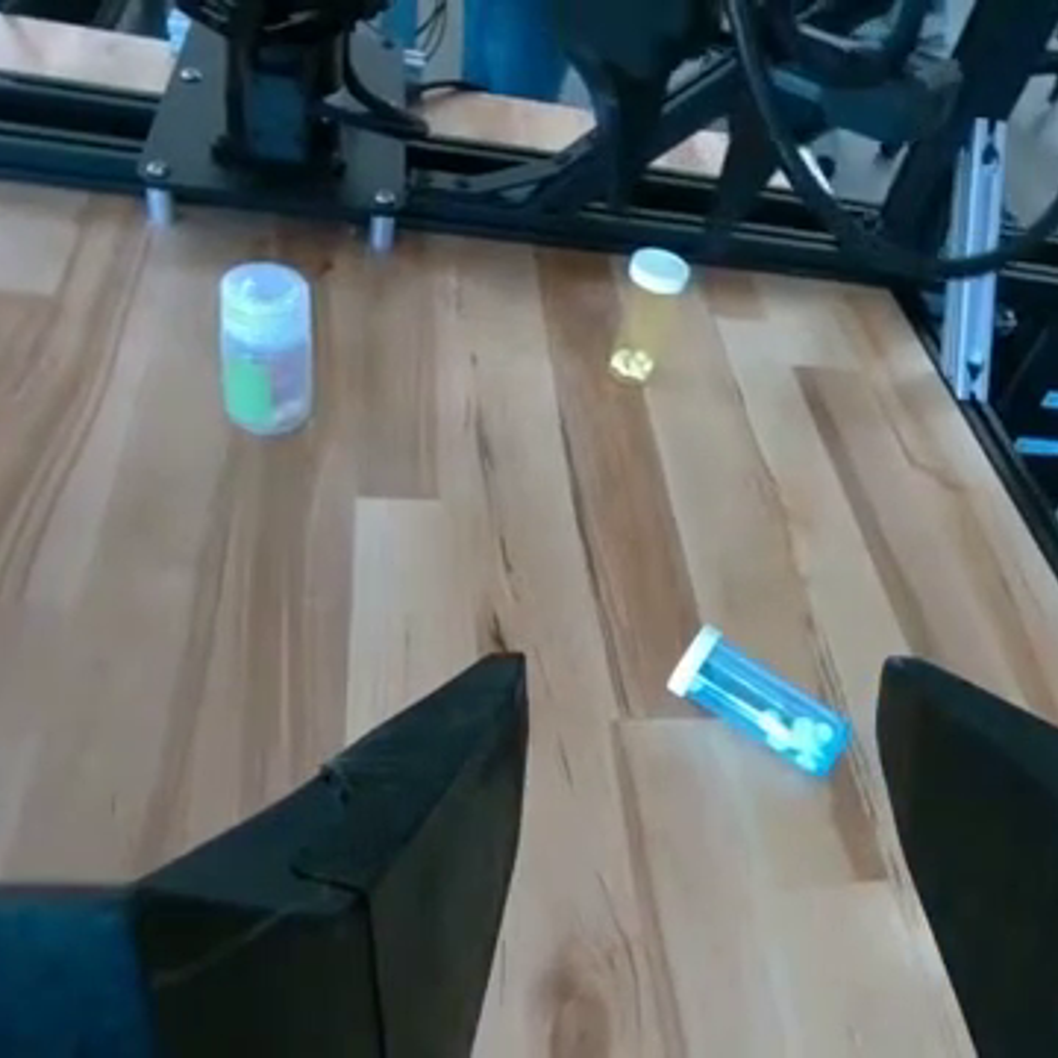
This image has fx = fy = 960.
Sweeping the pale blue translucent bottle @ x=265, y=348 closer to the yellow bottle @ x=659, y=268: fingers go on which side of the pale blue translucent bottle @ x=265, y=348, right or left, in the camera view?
left
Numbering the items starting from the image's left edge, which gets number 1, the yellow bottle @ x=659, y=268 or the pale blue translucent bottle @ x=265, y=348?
the pale blue translucent bottle
